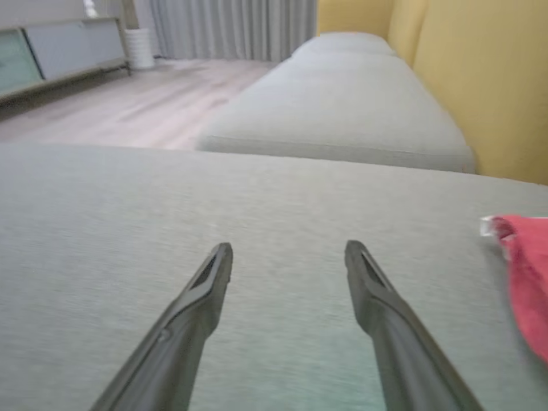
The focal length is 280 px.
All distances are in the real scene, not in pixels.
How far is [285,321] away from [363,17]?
2.767 meters

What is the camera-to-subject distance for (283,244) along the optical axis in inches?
8.88

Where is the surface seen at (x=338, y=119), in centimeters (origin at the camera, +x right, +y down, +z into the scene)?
(12.9, -17.1, 56.8)

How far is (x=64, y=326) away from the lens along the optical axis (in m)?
0.171

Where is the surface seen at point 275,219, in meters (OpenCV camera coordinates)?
(0.002, 0.013, 0.253)

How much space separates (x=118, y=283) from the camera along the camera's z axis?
0.197 m

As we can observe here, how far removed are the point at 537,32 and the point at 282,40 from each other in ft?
11.132

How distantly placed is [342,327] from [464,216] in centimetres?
18.5

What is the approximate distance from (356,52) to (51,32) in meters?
2.134

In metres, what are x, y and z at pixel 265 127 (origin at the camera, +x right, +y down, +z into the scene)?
(-0.017, -0.154, 0.569)

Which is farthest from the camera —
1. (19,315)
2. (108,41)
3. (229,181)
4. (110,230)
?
(108,41)

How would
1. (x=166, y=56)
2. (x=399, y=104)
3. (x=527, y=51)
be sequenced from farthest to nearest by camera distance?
(x=166, y=56) > (x=399, y=104) > (x=527, y=51)

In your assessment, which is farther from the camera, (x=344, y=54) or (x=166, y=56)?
(x=166, y=56)

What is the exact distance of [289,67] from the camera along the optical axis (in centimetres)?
100.7

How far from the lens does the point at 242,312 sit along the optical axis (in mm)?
176

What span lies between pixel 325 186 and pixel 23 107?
8.787 ft

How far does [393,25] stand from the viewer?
2.092 meters

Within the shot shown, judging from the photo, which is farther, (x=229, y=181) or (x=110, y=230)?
(x=229, y=181)

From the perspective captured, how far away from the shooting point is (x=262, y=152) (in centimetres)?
55.1

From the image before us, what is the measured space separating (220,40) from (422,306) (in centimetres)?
400.9

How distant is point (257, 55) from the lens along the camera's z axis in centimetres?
353.2

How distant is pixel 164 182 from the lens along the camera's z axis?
315 mm

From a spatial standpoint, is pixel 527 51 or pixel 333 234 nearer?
pixel 333 234
